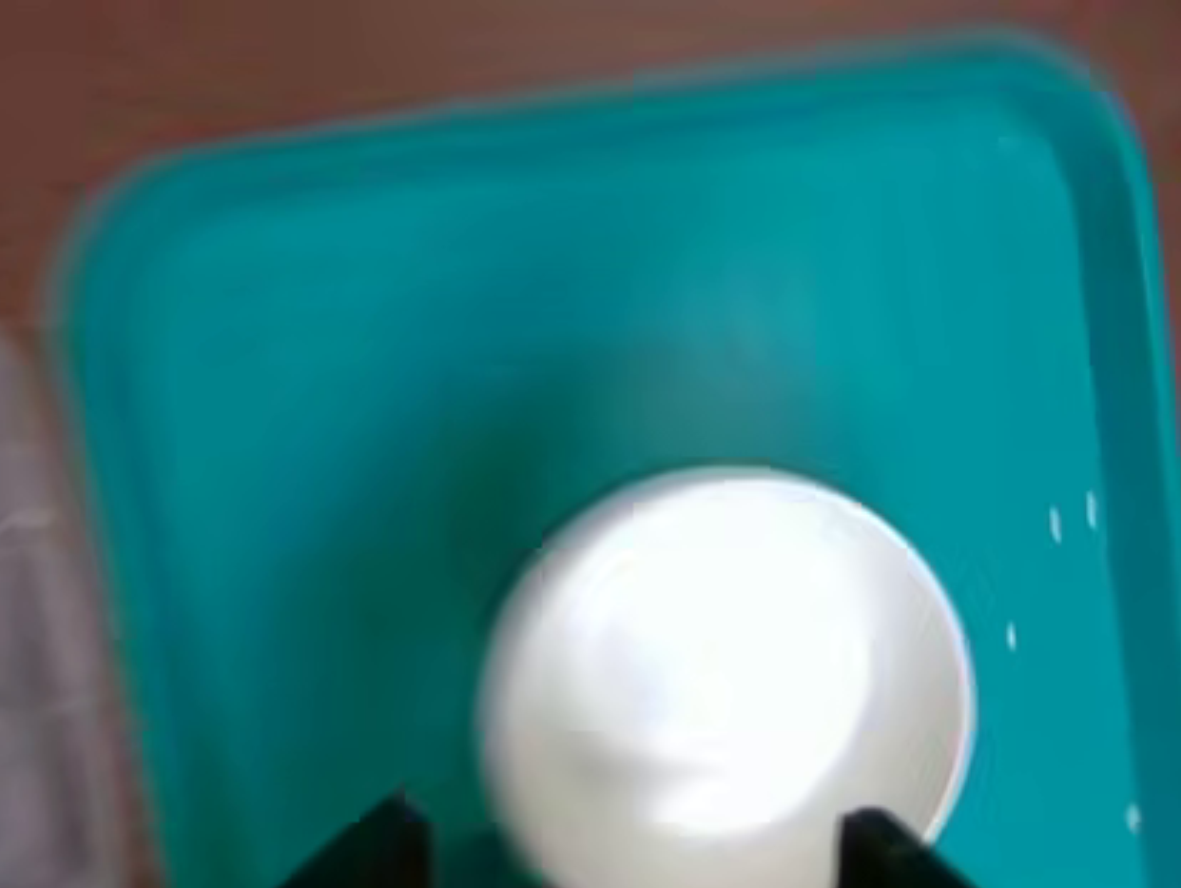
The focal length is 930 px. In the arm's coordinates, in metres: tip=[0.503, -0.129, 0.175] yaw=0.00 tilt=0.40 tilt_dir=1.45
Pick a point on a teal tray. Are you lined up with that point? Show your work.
Teal tray: at (440, 318)
Spot straight below the gripper: (600, 606)
Error right in the image ≈ -0.046 m
Error up in the image ≈ 0.079 m
Image right, in the arm's axes = (cos(yaw), sin(yaw)) = (cos(0.00), sin(0.00)) = (1.000, 0.000)
Image up, in the arm's axes = (-sin(yaw), cos(yaw)) = (0.000, 1.000)
Move = error right · image right + error up · image up = -0.046 · (1.000, 0.000) + 0.079 · (0.000, 1.000) = (-0.046, 0.079) m
Goal = tip + move = (0.503, -0.129) + (-0.046, 0.079) = (0.457, -0.050) m
Distance to move = √((-0.046)² + 0.079²) = 0.091 m
Lined up (within 0.02 m)? 0.091 ≥ 0.02, so no
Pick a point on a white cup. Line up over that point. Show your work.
White cup: at (731, 689)
Spot straight below the gripper: (600, 606)
Error right in the image ≈ 0.037 m
Error up in the image ≈ -0.024 m
Image right, in the arm's axes = (cos(yaw), sin(yaw)) = (cos(0.00), sin(0.00)) = (1.000, 0.000)
Image up, in the arm's axes = (-sin(yaw), cos(yaw)) = (0.000, 1.000)
Move = error right · image right + error up · image up = 0.037 · (1.000, 0.000) + (-0.024) · (0.000, 1.000) = (0.037, -0.024) m
Goal = tip + move = (0.503, -0.129) + (0.037, -0.024) = (0.540, -0.153) m
Distance to move = √(0.037² + (-0.024)²) = 0.044 m
Lined up to begin with (within 0.02 m)? 0.044 ≥ 0.02, so no
